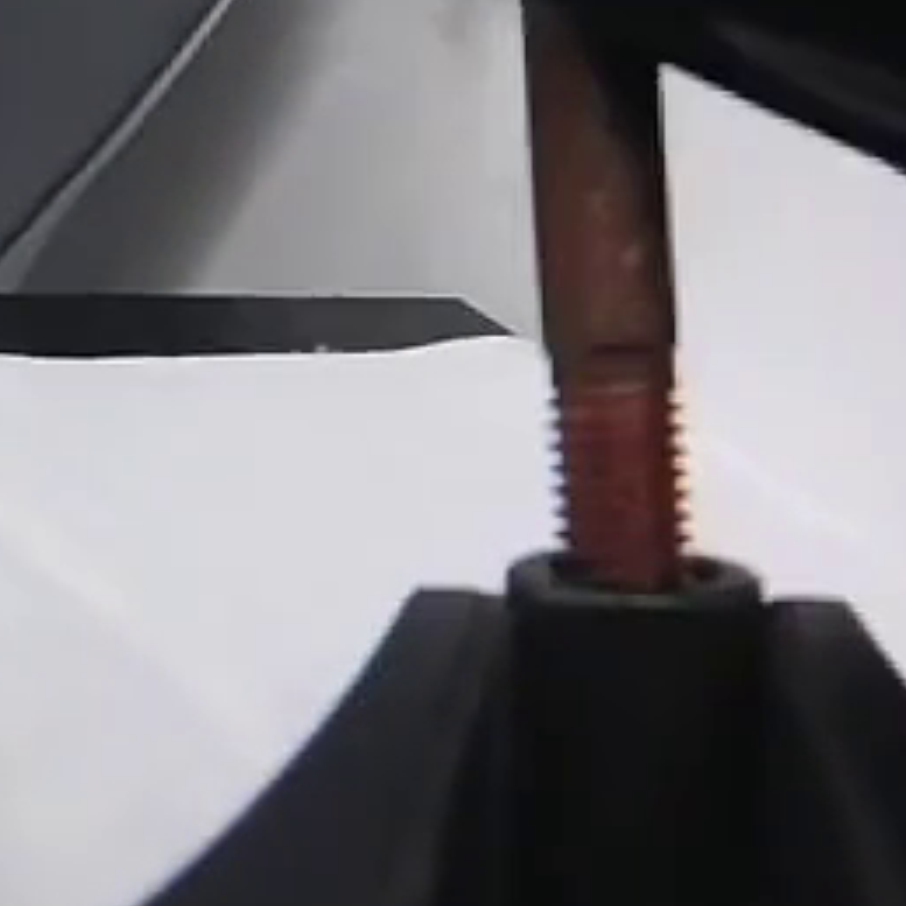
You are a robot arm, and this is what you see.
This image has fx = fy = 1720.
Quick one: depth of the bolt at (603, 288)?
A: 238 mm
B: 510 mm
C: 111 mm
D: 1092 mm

C: 111 mm

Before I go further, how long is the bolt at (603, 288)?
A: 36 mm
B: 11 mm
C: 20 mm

A: 36 mm

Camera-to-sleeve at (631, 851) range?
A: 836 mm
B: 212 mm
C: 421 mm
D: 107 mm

D: 107 mm

